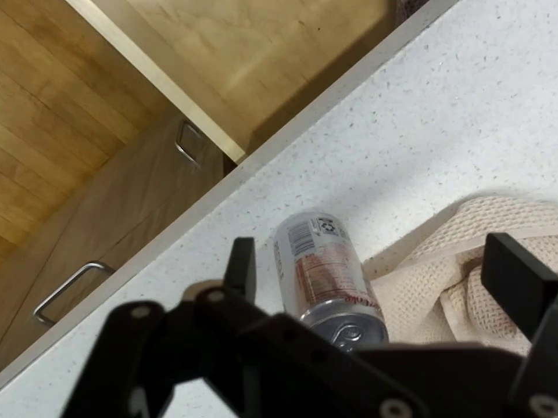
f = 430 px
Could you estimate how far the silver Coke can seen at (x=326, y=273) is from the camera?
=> About 9.6 in.
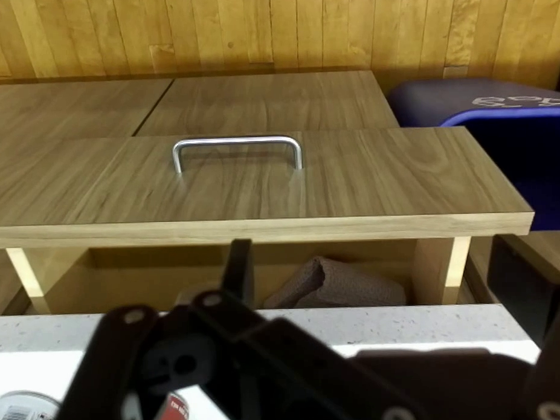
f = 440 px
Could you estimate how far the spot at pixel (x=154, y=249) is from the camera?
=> About 18.3 in.
